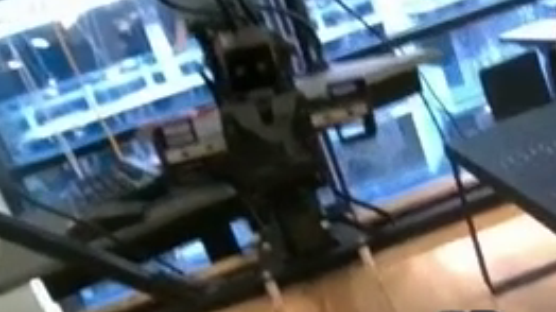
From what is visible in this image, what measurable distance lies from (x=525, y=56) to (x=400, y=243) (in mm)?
3102

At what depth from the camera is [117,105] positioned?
381.0cm

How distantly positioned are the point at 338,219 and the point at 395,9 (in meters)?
3.054

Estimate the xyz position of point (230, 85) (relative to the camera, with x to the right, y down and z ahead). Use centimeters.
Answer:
(-3.7, -5.8, 61.4)

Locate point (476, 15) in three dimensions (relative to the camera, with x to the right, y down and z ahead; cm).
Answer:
(106.0, -75.0, 362.2)

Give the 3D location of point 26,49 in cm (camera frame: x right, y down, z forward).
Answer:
(-122.4, -51.8, 382.0)

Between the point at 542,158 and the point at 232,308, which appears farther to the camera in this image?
the point at 232,308

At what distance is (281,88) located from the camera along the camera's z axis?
0.612 meters

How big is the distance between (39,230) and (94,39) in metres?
3.157

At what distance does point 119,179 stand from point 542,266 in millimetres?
858

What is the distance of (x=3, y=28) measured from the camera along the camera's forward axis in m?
3.818

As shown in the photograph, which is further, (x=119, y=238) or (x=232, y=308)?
(x=119, y=238)

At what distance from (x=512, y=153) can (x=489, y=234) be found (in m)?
0.271

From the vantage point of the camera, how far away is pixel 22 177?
390.8 centimetres

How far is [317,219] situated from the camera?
0.768 meters

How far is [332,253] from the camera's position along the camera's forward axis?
75.1 centimetres

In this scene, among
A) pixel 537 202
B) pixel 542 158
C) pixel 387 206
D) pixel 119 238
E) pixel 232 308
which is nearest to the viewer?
pixel 537 202

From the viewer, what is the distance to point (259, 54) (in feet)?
2.001

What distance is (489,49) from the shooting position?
3667 mm

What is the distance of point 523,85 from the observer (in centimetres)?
357.5

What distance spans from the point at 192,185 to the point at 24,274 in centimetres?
29.0

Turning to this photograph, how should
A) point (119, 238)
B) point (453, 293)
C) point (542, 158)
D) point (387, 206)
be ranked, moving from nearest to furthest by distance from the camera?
point (542, 158) < point (453, 293) < point (387, 206) < point (119, 238)

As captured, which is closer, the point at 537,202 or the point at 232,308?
the point at 537,202
